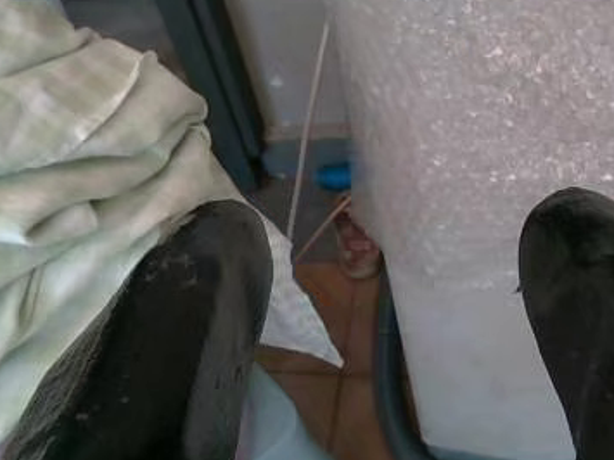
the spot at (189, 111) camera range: 38.7 centimetres.
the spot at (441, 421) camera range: 77.4 centimetres.
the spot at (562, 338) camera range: 8.7 centimetres.
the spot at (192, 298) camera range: 7.3 centimetres.
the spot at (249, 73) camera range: 105.5 centimetres.
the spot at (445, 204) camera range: 39.2 centimetres.
